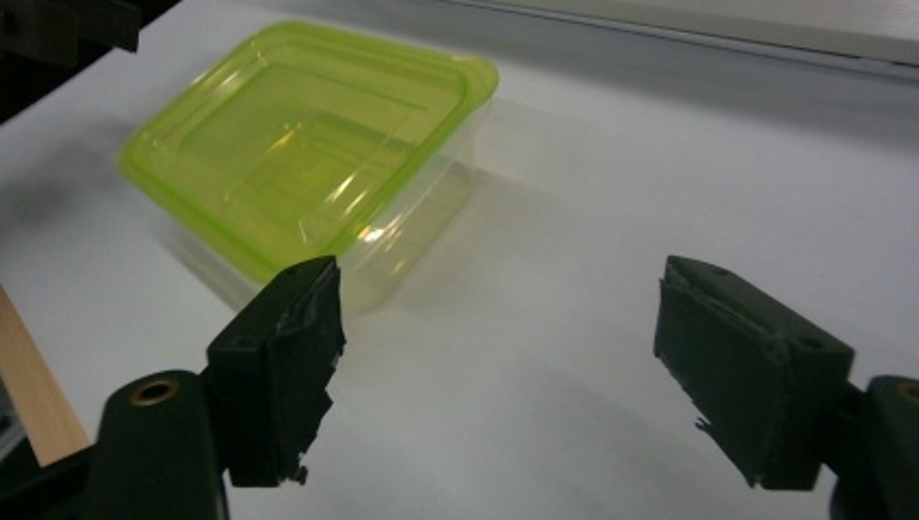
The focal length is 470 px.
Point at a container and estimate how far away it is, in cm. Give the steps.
Pixel: (302, 157)
Edge pixels: (151, 120), (469, 194)
Span in pixels = √((469 − 151)² + (194 − 120)²) = 326 px
True span ≈ 15.2 cm
Distance from the camera = focal length × true span / span in pixels = 470 × 15.2 / 326 = 21.9 cm
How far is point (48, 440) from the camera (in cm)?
19.9
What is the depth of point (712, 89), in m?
0.203
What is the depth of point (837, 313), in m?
0.143
